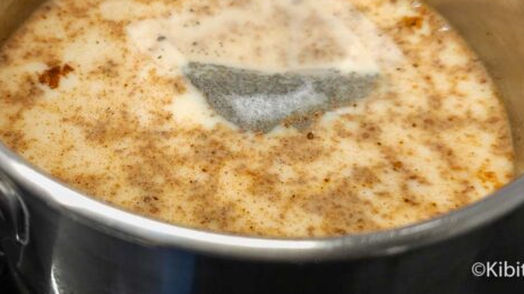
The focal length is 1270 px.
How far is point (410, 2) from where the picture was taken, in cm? 39.8 cm
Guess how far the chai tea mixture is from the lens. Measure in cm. 35.5 cm
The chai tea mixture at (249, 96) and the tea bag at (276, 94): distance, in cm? 0.8 cm
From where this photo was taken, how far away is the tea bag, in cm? 35.7 cm
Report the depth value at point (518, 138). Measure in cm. 35.4 cm
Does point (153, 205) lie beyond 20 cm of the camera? Yes
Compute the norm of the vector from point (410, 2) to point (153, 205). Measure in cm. 11.7 cm
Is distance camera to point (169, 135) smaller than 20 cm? No
